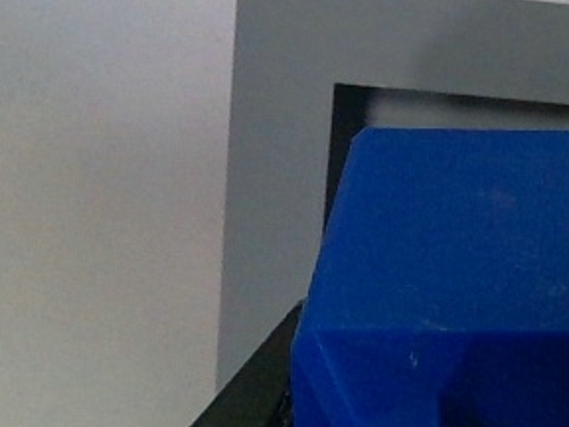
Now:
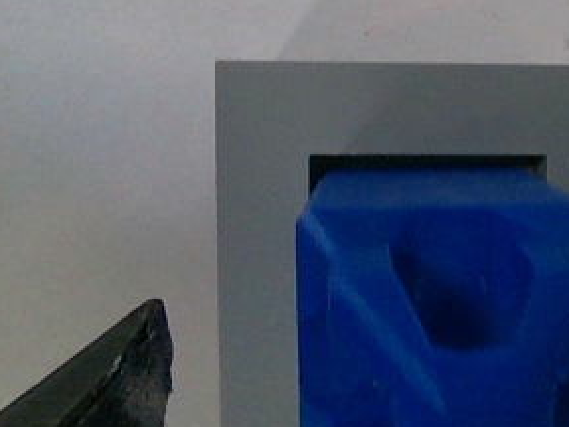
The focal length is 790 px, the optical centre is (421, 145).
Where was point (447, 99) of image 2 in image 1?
[480, 36]
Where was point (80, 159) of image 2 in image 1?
[69, 56]
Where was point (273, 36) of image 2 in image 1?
out of view
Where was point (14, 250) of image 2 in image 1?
out of view
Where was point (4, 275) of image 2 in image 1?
out of view
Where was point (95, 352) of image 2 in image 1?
on the gripper
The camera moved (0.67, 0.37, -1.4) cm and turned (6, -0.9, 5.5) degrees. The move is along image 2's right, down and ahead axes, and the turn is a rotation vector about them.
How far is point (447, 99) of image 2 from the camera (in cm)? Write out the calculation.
Match in image 1: (480, 36)
Lens distortion: small
Without the rotation = (480, 36) rotated by (-6, 0.9, -5.5) degrees = (485, 114)
Shift in x = 485 - 447 = 38 px
Pixels from centre = 485 - 421 = 64 px
Depth = (focal length * move right - pixels from centre * move ahead) / shift = (790 * 0.67 - 64 * (-1.4)) / 38 = (529.3 - (-89.6)) / 38 = 618.9 / 38 = 16.3 cm
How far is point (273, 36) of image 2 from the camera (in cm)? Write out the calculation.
Match in image 1: out of view, so can't triangulate
Depth by eye ≈ 24.3 cm
